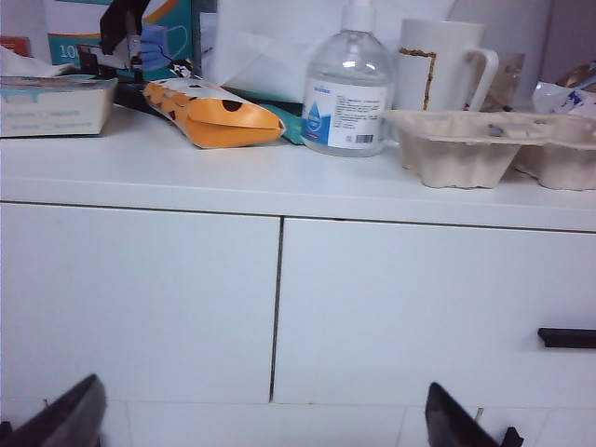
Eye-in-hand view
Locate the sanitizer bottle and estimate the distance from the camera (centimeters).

<345, 89>, 36.7 cm

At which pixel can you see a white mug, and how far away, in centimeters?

<446, 66>, 41.9 cm

